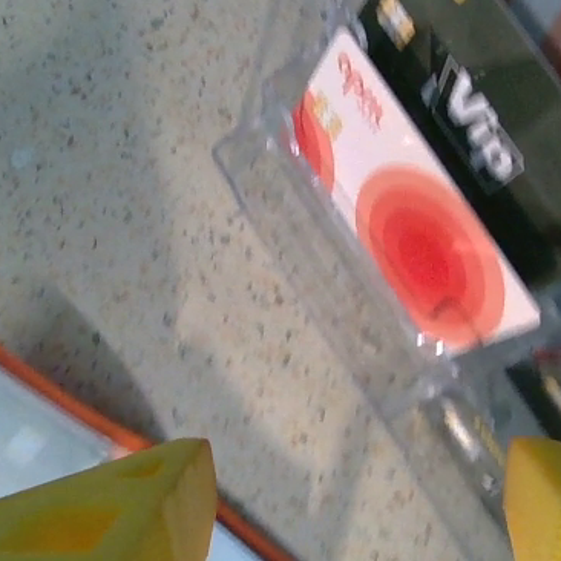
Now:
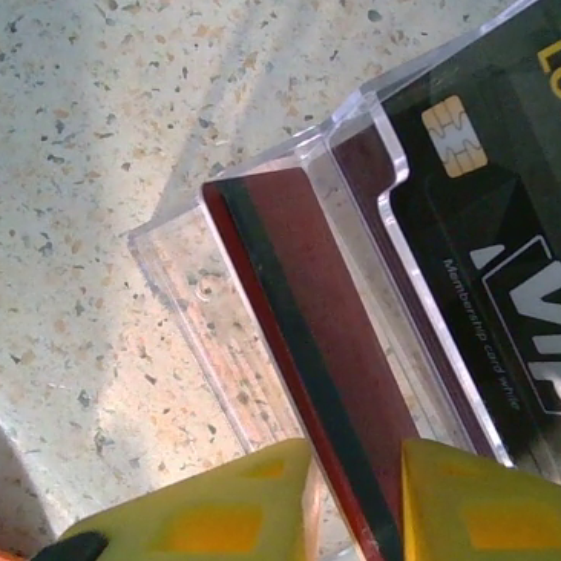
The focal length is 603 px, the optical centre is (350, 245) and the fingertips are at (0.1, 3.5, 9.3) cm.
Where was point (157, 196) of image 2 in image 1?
[196, 166]
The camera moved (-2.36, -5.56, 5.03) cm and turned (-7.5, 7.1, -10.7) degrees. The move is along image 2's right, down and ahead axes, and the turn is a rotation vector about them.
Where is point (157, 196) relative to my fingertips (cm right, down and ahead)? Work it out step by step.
Match in image 1: (196, 166)
Lens distortion: small
Without the rotation = (196, 166) rotated by (7.5, -7.1, 10.7) degrees = (134, 42)
Shift in y = 42 − 196 = -154 px
Pixels from centre = 42 − 245 = -203 px
Depth = (focal length × move down − pixels from centre × move ahead) / shift = (603 × (-5.56) − (-203) × 5.03) / (-154) = (-3352.68 − (-1021.09)) / (-154) = -2331.59 / (-154) = 15.1 cm
Right of the camera = (x − centre x) × depth / focal length = (157 − 350) × 15.1 / 603 = -4.8 cm
Down from the camera = (y − centre y) × depth / focal length = (196 − 245) × 15.1 / 603 = -1.2 cm
Offset = (right, down, depth) − fingertips = (-4.8, -1.2, 15.1) − (0.1, 3.5, 9.3) = (-4.9, -4.7, 5.8) cm
If I closed now, would that point be between the fingertips? no
